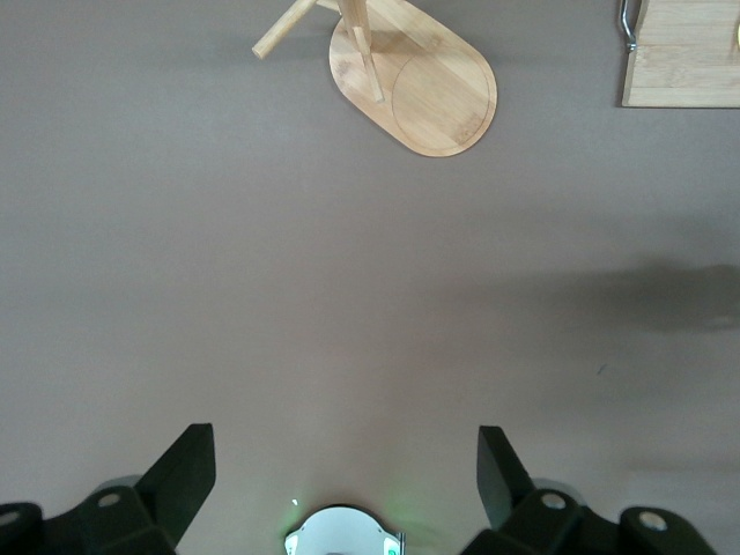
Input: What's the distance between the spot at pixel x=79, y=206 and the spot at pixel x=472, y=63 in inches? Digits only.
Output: 22
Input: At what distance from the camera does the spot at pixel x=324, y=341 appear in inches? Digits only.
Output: 25
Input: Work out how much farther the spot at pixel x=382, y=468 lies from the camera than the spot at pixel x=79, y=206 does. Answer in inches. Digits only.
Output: 4
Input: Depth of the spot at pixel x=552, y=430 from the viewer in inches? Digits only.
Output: 27
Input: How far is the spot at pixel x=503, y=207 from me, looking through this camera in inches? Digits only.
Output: 23
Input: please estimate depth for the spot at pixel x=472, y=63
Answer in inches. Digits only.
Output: 21
